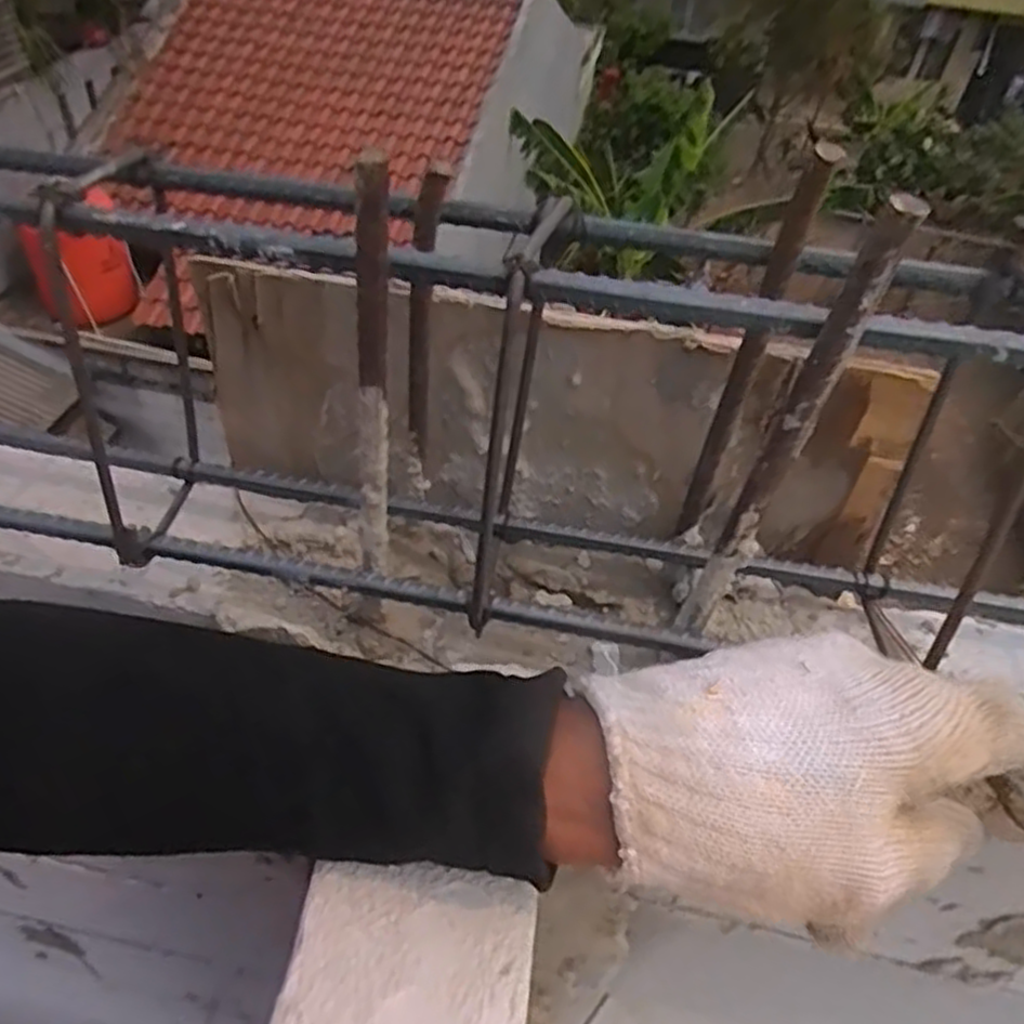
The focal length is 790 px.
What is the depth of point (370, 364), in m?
0.25
